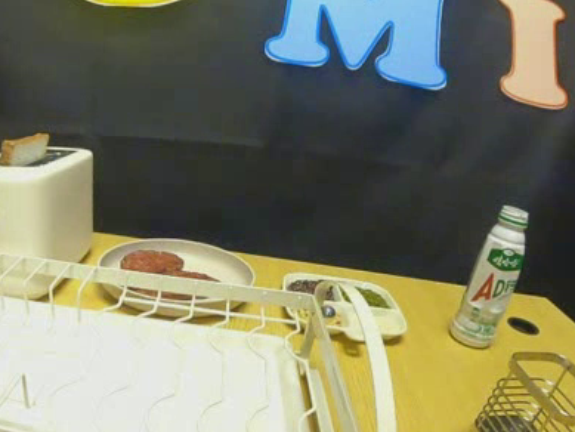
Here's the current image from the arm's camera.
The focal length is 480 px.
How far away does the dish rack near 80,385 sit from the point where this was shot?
Its depth is about 0.348 m.
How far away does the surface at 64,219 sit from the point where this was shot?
Its depth is about 0.543 m.
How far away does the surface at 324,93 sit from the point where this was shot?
Its depth is about 0.861 m.
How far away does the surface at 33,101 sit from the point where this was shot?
Its depth is about 0.772 m.
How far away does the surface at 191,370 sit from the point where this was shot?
Its depth is about 0.405 m.
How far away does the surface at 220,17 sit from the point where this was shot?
Its depth is about 0.803 m.
